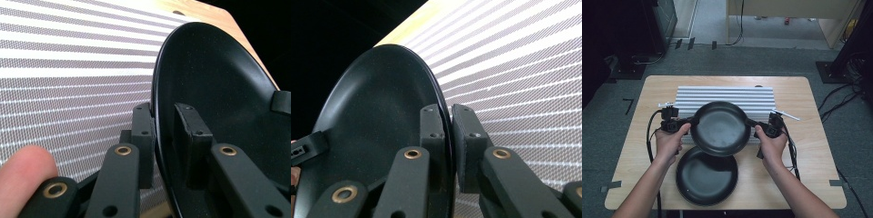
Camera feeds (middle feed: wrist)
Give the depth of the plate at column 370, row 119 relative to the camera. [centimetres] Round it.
20 centimetres.
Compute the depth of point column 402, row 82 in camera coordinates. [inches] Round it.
7 inches.
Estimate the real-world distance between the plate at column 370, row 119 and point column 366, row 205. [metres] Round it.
0.16 metres.
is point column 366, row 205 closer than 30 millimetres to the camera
No.
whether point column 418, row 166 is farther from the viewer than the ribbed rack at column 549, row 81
No.
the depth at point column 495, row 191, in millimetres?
61 millimetres.
